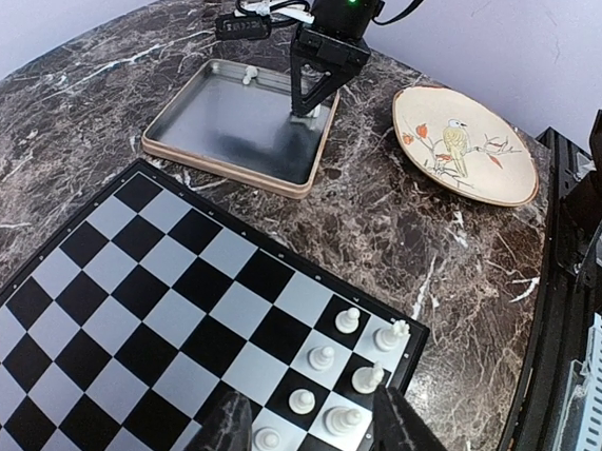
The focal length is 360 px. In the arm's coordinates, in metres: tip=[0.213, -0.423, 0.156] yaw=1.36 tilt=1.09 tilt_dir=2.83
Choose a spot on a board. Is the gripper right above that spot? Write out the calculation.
Board: at (157, 305)
Going straight down, the gripper lands at: (271, 431)
Error right in the picture ≈ -0.081 m
Error up in the picture ≈ 0.077 m
Picture right, in the arm's axes = (cos(yaw), sin(yaw)) = (cos(1.36), sin(1.36)) = (0.209, 0.978)
Picture up, in the arm's axes = (-sin(yaw), cos(yaw)) = (-0.978, 0.209)
Move = error right × picture right + error up × picture up = -0.081 × (0.209, 0.978) + 0.077 × (-0.978, 0.209) = (-0.092, -0.063) m
New position = tip + move = (0.213, -0.423) + (-0.092, -0.063) = (0.121, -0.486) m
Distance to move = √((-0.092)² + (-0.063)²) = 0.112 m
Lined up (within 0.02 m)? 0.112 ≥ 0.02, so no
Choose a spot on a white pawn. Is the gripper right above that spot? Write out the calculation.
White pawn: at (389, 336)
Going straight down, the gripper lands at: (271, 431)
Error right in the picture ≈ 0.076 m
Error up in the picture ≈ 0.063 m
Picture right, in the arm's axes = (cos(yaw), sin(yaw)) = (cos(1.36), sin(1.36)) = (0.209, 0.978)
Picture up, in the arm's axes = (-sin(yaw), cos(yaw)) = (-0.978, 0.209)
Move = error right × picture right + error up × picture up = 0.076 × (0.209, 0.978) + 0.063 × (-0.978, 0.209) = (-0.046, 0.087) m
New position = tip + move = (0.213, -0.423) + (-0.046, 0.087) = (0.167, -0.336) m
Distance to move = √((-0.046)² + 0.087²) = 0.098 m
Lined up (within 0.02 m)? 0.098 ≥ 0.02, so no
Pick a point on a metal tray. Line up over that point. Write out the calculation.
Metal tray: at (225, 128)
Going straight down, the gripper lands at: (271, 431)
Error right in the picture ≈ -0.060 m
Error up in the picture ≈ 0.278 m
Picture right, in the arm's axes = (cos(yaw), sin(yaw)) = (cos(1.36), sin(1.36)) = (0.209, 0.978)
Picture up, in the arm's axes = (-sin(yaw), cos(yaw)) = (-0.978, 0.209)
Move = error right × picture right + error up × picture up = -0.060 × (0.209, 0.978) + 0.278 × (-0.978, 0.209) = (-0.284, -0.001) m
New position = tip + move = (0.213, -0.423) + (-0.284, -0.001) = (-0.071, -0.424) m
Distance to move = √((-0.284)² + (-0.001)²) = 0.284 m
Lined up already (within 0.02 m)? 0.284 ≥ 0.02, so no
